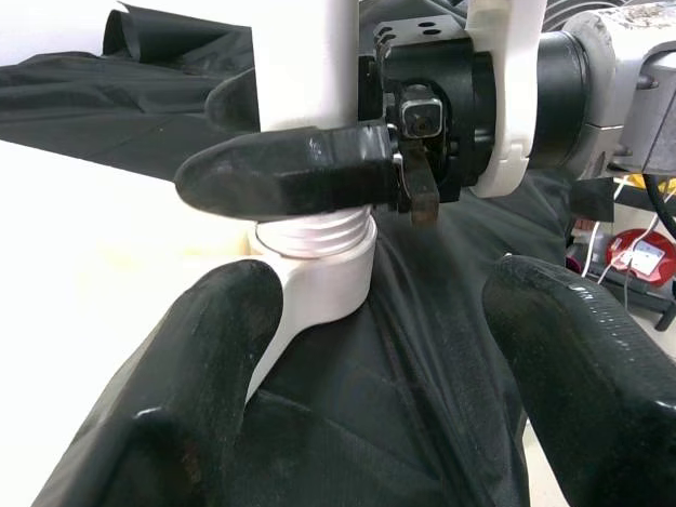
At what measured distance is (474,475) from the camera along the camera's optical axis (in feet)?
0.436

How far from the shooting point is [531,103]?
0.402 feet

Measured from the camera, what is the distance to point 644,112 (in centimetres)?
13.2

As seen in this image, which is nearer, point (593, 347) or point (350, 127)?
point (593, 347)

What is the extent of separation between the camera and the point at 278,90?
12.2 centimetres

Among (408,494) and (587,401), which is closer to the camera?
(587,401)

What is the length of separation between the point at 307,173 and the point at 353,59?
0.120 feet

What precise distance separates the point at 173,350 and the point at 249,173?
61mm

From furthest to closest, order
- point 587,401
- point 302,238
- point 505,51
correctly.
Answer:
1. point 302,238
2. point 505,51
3. point 587,401

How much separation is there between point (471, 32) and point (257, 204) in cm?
8.1

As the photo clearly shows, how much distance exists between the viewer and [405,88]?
0.409ft

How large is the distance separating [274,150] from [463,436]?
107 mm

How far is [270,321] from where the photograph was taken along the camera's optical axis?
9.6 cm

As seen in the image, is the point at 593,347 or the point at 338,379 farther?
the point at 338,379

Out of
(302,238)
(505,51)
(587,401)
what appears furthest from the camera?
(302,238)

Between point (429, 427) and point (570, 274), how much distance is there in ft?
0.278

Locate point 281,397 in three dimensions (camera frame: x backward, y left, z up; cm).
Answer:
(-15.3, 1.9, -5.0)

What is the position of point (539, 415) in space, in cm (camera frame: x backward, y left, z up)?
(-7.3, -3.3, -2.7)

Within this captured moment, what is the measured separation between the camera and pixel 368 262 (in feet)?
0.568

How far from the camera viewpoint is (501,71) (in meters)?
0.121

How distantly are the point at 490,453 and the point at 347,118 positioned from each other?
0.113m

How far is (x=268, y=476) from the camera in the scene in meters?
0.130

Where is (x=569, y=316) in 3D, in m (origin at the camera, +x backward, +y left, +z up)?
(-0.068, -0.036, -0.010)
